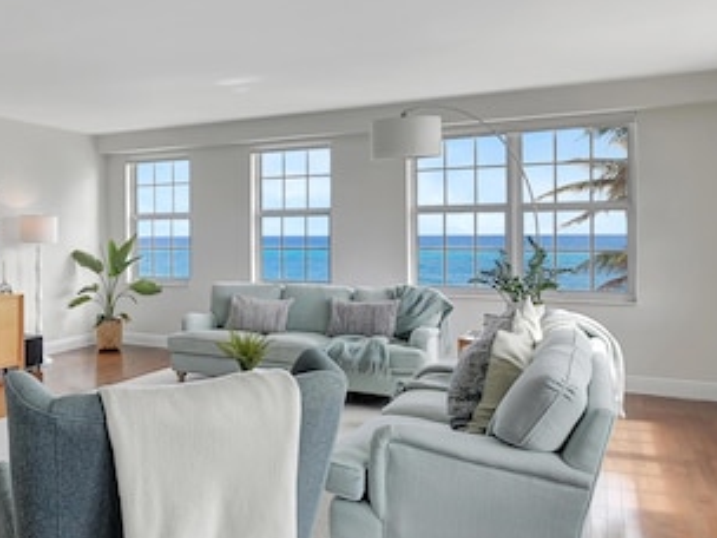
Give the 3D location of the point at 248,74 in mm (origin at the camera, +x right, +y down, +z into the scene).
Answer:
(-791, -1394, 4902)

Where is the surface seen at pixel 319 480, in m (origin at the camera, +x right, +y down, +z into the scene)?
(-0.11, 0.52, 1.81)

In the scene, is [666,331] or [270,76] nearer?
[270,76]

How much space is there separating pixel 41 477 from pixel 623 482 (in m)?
3.38

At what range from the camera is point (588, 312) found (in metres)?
6.19

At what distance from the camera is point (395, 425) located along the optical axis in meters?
2.77

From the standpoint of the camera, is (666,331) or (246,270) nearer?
(666,331)

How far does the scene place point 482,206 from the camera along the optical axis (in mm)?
6495

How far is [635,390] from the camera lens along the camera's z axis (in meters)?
6.15

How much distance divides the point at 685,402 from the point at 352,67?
11.4ft

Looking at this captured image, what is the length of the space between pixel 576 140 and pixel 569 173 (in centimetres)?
28

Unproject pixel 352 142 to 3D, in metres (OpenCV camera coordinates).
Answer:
(-0.09, -1.22, 6.80)

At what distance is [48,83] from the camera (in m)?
4.84

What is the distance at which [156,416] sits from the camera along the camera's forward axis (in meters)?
1.41

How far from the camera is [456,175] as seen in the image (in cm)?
657

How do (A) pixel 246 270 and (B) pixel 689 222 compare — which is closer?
(B) pixel 689 222

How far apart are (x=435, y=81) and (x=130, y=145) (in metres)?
3.61

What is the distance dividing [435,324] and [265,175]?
2.55 metres

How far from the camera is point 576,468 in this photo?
8.24 ft

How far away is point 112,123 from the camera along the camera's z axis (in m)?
6.83

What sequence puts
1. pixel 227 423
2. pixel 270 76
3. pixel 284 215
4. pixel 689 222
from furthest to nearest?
pixel 284 215, pixel 689 222, pixel 270 76, pixel 227 423

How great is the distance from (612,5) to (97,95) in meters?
3.69

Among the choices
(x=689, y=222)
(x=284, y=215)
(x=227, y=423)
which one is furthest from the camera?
(x=284, y=215)
